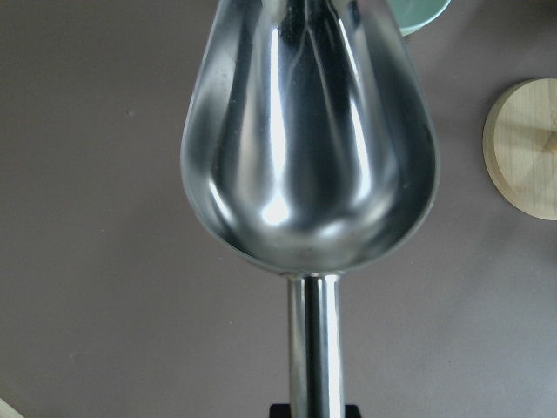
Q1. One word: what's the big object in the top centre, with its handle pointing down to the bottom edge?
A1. Scoop

Q2. Is it the spot at pixel column 120, row 112 or the scoop at column 309, row 131 that's closer to the camera?
A2. The scoop at column 309, row 131

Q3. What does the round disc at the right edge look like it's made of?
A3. It looks like it's made of light-coloured wood.

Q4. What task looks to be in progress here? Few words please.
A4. Handling a scoop

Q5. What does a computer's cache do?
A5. It keeps recently or often used data somewhere quick to reach so it doesn't have to be fetched from slower storage each time.

